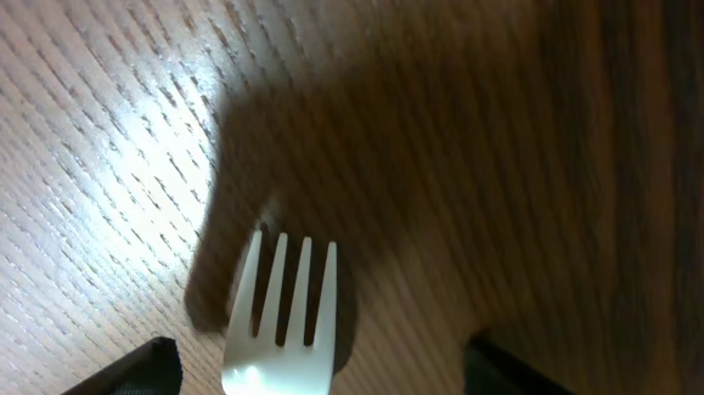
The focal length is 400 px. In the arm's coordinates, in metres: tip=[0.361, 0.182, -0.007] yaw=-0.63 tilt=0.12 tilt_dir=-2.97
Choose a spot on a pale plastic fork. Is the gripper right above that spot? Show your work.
Pale plastic fork: at (275, 378)
Going straight down, the gripper lands at: (314, 359)
Gap right in the image ≈ -0.009 m
Gap up in the image ≈ -0.001 m
Image right, in the arm's axes = (cos(yaw), sin(yaw)) = (cos(-0.63), sin(-0.63)) = (0.808, -0.589)
Image up, in the arm's axes = (-sin(yaw), cos(yaw)) = (0.589, 0.808)
Move = gap right * image right + gap up * image up = -0.009 * (0.808, -0.589) + (-0.001) * (0.589, 0.808) = (-0.008, 0.004) m
Goal = tip + move = (0.361, 0.182) + (-0.008, 0.004) = (0.353, 0.186) m
Length of the move = sqrt((-0.008)^2 + 0.004^2) = 0.009 m
Lined up (within 0.02 m)? 0.009 < 0.02, so yes
